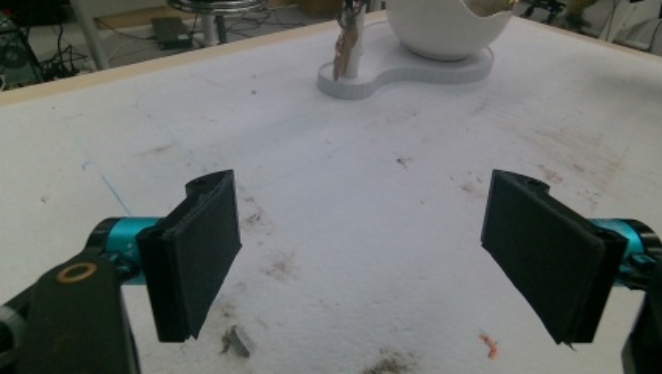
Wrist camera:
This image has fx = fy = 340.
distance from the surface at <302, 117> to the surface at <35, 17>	2494 mm
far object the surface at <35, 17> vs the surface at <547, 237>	the surface at <35, 17>
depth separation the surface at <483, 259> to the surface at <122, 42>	1686 mm
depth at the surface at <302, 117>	292 mm
